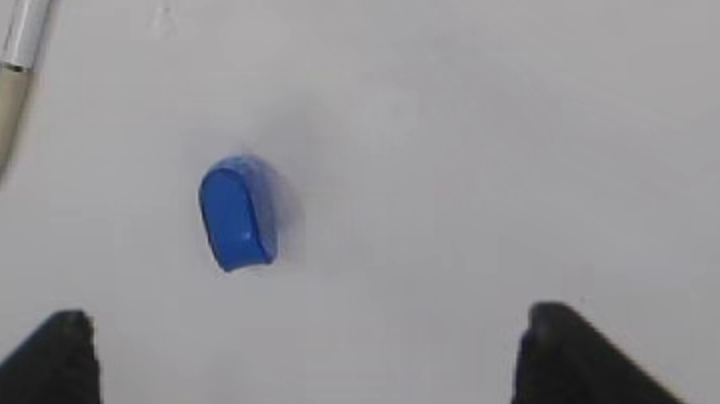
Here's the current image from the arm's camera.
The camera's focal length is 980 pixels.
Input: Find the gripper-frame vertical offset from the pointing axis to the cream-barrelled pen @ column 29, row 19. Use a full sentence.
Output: The up/down move of the end effector in its own frame that lines it up with the cream-barrelled pen @ column 29, row 19 is 4.3 cm down.
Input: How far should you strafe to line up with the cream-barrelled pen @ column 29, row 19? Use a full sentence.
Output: The left-right offset of the cream-barrelled pen @ column 29, row 19 with respect to the end effector is 9.8 cm left.
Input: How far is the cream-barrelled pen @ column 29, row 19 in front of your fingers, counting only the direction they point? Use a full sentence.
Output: Depth-wise, along the approach, the cream-barrelled pen @ column 29, row 19 lies in front of the fingers by 26.0 cm.
